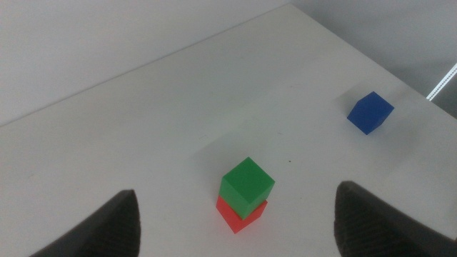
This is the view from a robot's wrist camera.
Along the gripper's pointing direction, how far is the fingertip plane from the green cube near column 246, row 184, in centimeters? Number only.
24.8
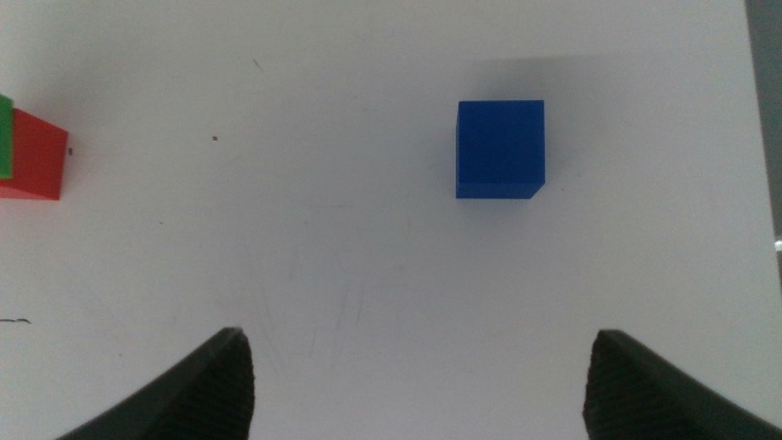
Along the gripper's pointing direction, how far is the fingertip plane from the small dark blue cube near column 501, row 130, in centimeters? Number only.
21.0
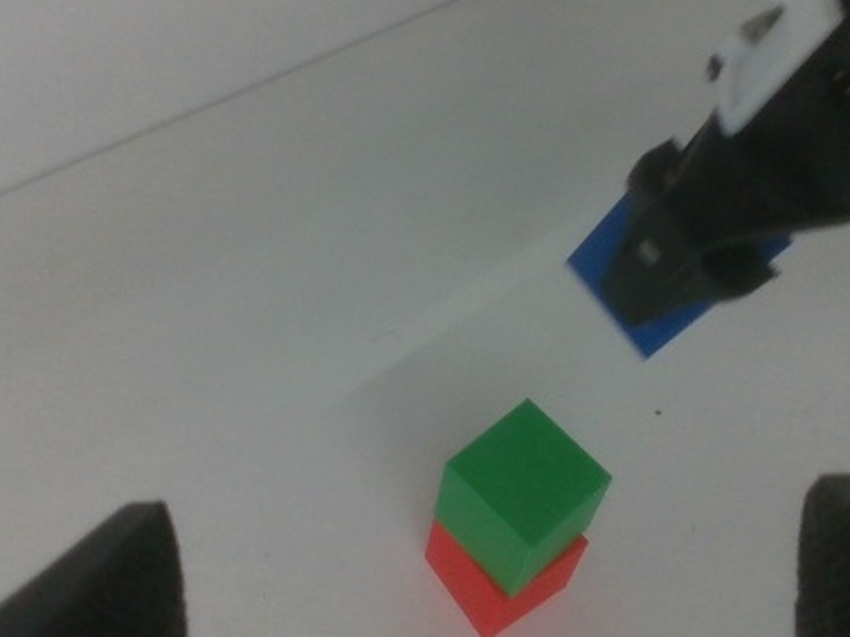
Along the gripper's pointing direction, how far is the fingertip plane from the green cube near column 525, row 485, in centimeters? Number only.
25.0
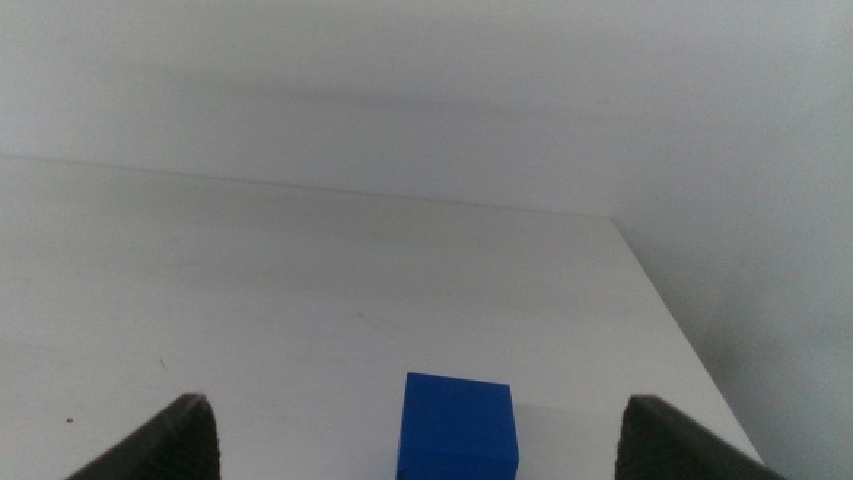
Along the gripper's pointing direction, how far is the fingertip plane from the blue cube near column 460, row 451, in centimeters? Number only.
12.2
